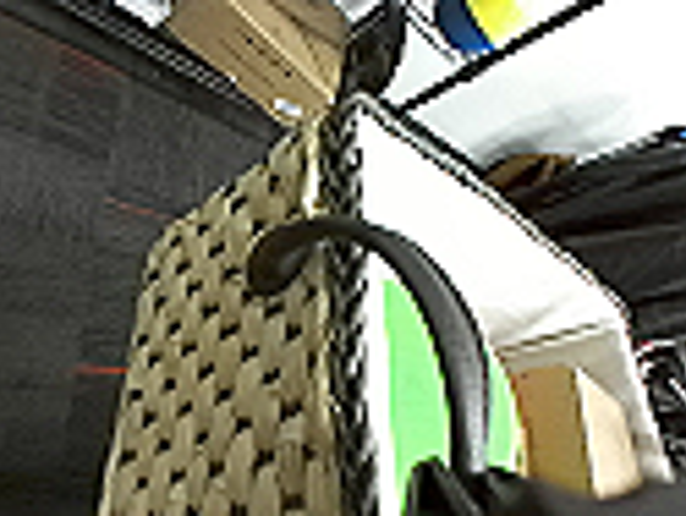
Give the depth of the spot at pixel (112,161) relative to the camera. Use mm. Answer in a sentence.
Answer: From the viewpoint of this photo, the spot at pixel (112,161) is 1007 millimetres away.
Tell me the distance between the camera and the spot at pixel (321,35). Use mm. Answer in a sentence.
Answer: Along the camera's viewing axis, the spot at pixel (321,35) is 1042 millimetres out.
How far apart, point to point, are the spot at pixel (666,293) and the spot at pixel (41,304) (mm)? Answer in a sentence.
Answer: A straight line from the spot at pixel (666,293) to the spot at pixel (41,304) would be 1506 millimetres long.
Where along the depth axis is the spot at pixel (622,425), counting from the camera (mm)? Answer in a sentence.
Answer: The range from the camera to the spot at pixel (622,425) is 431 millimetres.
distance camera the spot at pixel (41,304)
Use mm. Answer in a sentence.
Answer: From where the picture was taken, the spot at pixel (41,304) is about 844 millimetres away.
